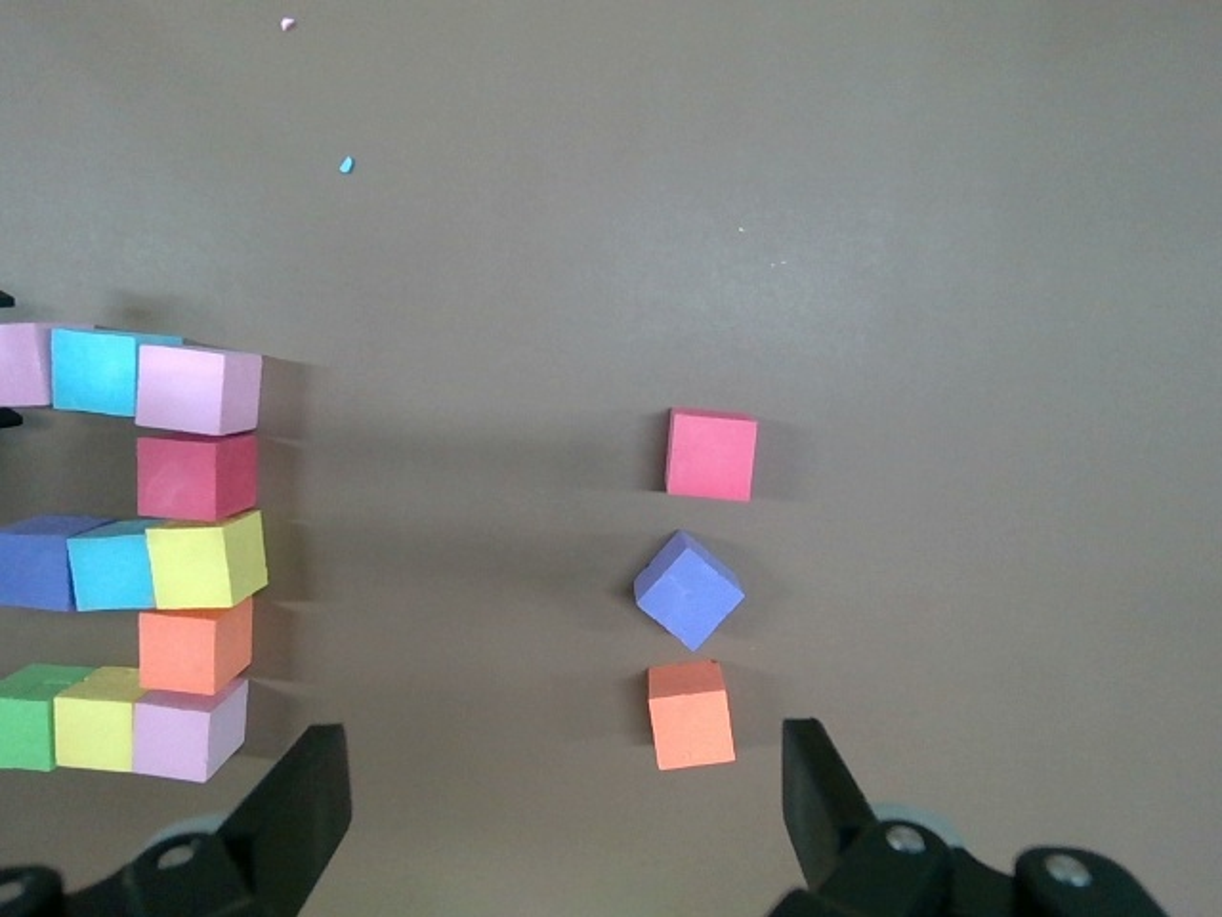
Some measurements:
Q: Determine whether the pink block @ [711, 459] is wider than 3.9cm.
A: Yep.
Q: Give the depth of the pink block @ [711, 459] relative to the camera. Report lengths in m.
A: About 0.530m.
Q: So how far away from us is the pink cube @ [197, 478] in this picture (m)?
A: About 0.536m.
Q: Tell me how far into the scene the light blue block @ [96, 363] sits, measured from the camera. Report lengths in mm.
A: About 529mm.
